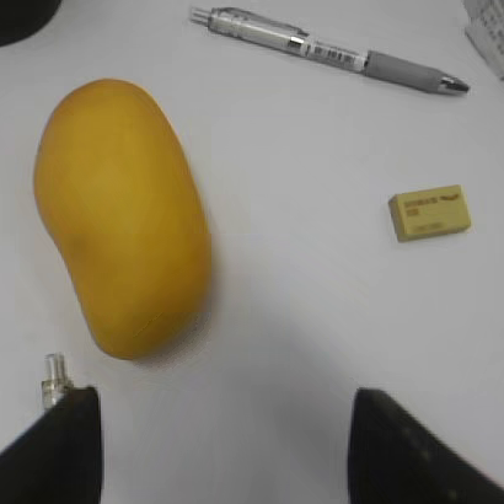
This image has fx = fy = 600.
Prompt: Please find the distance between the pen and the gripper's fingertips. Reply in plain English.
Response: The pen is located 0.239 metres from the end effector's fingertips.

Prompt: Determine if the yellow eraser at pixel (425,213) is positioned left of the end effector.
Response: nope

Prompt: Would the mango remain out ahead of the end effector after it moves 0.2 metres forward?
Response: nope

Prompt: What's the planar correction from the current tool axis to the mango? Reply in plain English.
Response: The planar move that aligns the end effector with the mango is 0.038 metres to the left and 0.017 metres up.

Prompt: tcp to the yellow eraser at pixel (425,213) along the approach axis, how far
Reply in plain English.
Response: The axial distance from the jaws to the yellow eraser at pixel (425,213) is 0.172 metres.

